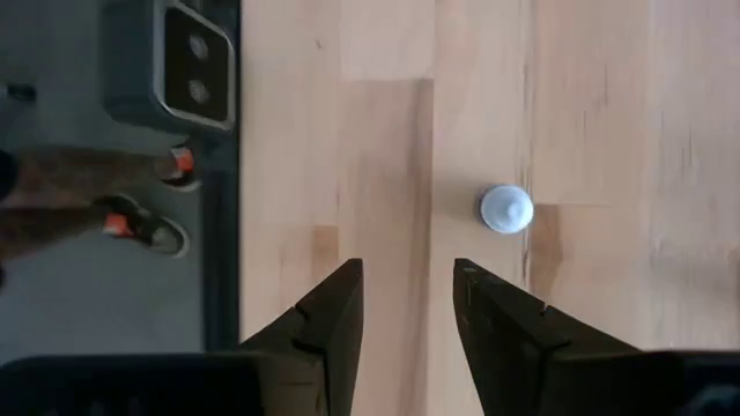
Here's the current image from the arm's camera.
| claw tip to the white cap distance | 0.050 m. |
